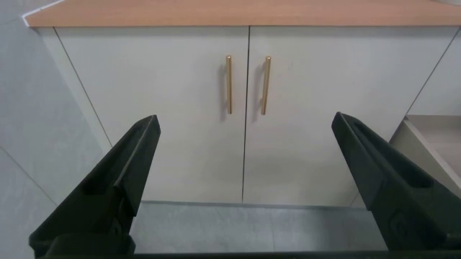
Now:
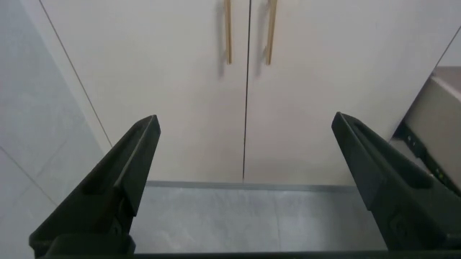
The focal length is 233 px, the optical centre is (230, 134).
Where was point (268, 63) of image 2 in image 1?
[263, 113]
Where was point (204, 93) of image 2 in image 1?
[207, 132]
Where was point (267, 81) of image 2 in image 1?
[263, 124]
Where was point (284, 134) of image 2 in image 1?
[278, 165]
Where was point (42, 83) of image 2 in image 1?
[68, 129]
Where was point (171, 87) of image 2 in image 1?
[178, 128]
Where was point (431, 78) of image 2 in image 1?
[404, 121]
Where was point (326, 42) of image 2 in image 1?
[313, 96]
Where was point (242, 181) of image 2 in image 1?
[241, 201]
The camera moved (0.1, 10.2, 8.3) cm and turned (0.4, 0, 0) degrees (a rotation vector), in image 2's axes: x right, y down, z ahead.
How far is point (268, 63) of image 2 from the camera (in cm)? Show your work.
Match in image 1: (263, 113)
Lens distortion: small
Without the rotation = (263, 113) rotated by (-0.4, 0, 0) degrees = (263, 115)
Disparity in y = 115 - 63 = 52 px
Pixels from centre = 115 - 134 = -19 px
Depth = (focal length * move down - pixels from centre * move ahead) / disparity = (233 * 10.2 - (-19) * 8.3) / 52 = (2376.6 - (-157.7)) / 52 = 2534.3 / 52 = 48.7 cm
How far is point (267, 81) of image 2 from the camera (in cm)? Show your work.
Match in image 1: (263, 124)
Lens distortion: small
Without the rotation = (263, 124) rotated by (-0.4, 0, 0) degrees = (263, 126)
Disparity in y = 126 - 81 = 45 px
Pixels from centre = 126 - 134 = -8 px
Depth = (focal length * move down - pixels from centre * move ahead) / disparity = (233 * 10.2 - (-8) * 8.3) / 45 = (2376.6 - (-66.4)) / 45 = 2443 / 45 = 54.3 cm
